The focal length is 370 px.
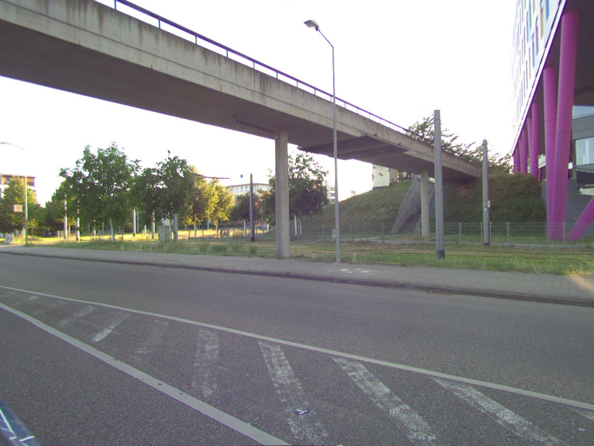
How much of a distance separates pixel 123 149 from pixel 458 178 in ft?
105

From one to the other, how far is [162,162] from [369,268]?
16.5 meters

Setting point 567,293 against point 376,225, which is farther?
point 376,225

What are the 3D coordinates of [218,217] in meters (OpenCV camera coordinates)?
(-12.56, -0.87, 58.61)

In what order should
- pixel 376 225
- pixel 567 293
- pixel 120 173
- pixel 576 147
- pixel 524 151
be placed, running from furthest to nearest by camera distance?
pixel 524 151 > pixel 376 225 > pixel 576 147 > pixel 120 173 > pixel 567 293

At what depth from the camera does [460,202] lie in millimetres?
36467

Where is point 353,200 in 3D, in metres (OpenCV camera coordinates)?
(7.14, -2.79, 46.47)

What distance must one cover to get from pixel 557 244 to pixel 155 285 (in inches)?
891

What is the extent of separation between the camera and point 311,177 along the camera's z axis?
37561 millimetres

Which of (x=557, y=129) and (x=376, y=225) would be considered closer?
(x=557, y=129)

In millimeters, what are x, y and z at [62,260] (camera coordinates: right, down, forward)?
(-12501, 1920, 19485)

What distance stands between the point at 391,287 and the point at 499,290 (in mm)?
2459

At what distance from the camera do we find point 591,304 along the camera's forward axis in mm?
7299

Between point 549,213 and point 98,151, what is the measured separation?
109 feet

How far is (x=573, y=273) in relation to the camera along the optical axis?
10.3 m

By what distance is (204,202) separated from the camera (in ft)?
176

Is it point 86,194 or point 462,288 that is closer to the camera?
point 462,288

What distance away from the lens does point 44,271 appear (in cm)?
1338

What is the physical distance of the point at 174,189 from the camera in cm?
2256

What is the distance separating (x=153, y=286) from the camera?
9835 millimetres

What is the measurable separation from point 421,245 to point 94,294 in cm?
2019

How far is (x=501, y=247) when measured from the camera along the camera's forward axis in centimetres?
2105

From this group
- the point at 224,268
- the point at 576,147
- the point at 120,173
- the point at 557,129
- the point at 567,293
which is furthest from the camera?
the point at 576,147
